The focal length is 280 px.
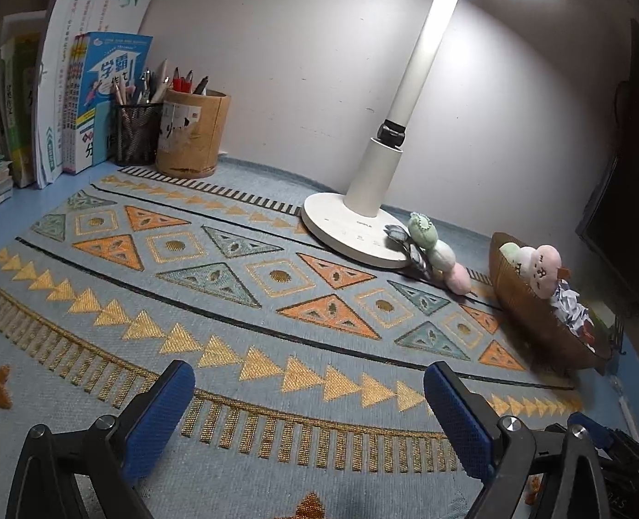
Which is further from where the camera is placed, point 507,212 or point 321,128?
point 507,212

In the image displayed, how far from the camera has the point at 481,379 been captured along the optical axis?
8.38 inches

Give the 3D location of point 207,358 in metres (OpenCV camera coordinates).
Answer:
(-0.068, 0.059, 0.154)

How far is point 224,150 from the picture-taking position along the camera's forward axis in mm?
410

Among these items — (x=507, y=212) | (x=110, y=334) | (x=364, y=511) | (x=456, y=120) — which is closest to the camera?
(x=364, y=511)

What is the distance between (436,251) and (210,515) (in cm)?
31.3

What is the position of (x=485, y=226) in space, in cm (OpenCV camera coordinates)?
(30.1, -6.5, 44.7)

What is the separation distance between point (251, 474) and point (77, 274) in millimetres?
192

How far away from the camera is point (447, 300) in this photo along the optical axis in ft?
0.988

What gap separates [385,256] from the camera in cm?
30.1

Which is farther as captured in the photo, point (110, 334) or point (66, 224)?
point (66, 224)

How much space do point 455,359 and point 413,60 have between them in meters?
0.335

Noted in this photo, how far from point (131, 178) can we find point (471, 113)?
1.638ft

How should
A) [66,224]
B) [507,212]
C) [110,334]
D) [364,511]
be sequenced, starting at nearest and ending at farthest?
[364,511], [110,334], [66,224], [507,212]

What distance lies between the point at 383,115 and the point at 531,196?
0.310 m

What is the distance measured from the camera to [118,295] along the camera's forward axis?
164mm

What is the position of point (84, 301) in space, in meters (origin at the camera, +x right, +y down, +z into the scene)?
(-0.166, 0.026, 0.147)

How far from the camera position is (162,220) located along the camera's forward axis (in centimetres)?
25.4

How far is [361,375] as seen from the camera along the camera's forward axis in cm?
18.2

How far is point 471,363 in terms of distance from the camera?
0.227 m

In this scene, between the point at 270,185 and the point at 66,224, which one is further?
the point at 270,185

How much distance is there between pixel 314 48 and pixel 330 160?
179mm

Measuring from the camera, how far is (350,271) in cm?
28.3
